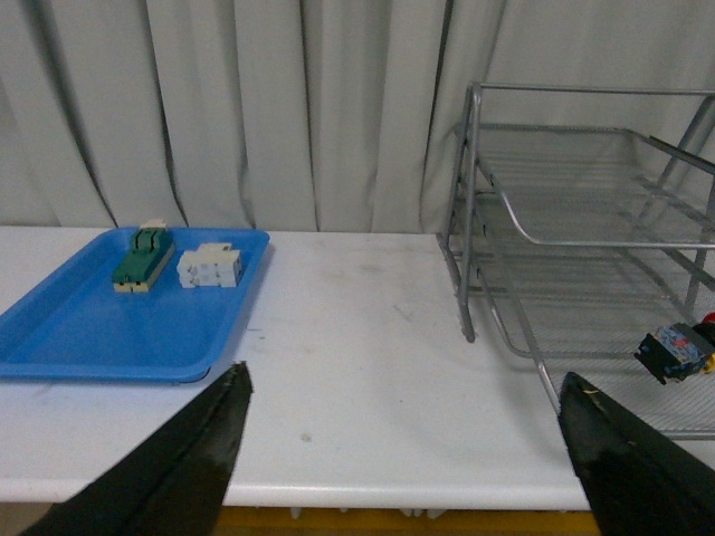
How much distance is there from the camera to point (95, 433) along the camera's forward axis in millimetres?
397

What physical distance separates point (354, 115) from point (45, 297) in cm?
46.3

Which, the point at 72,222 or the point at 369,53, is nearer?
the point at 369,53

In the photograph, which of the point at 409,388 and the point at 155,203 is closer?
the point at 409,388

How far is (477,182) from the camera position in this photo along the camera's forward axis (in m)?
0.537

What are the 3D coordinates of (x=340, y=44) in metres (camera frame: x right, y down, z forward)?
(-0.022, -0.296, 0.570)

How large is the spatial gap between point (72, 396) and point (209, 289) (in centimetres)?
20.5

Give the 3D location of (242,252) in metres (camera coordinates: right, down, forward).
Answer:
(-0.167, -0.032, 0.656)

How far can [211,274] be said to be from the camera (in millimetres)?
583

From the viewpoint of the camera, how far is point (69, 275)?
1.903 ft

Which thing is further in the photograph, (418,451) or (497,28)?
(497,28)

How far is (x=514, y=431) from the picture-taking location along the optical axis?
405mm

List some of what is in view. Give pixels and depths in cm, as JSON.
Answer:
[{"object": "green block", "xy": [141, 260], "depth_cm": 59.6}, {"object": "white block", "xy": [210, 267], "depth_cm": 57.8}]

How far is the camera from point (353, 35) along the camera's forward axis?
1.879 feet

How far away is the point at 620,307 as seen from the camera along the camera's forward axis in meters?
0.565

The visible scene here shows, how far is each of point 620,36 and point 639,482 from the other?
0.676m

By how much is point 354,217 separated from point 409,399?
0.362 m

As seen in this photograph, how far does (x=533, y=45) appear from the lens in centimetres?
57.9
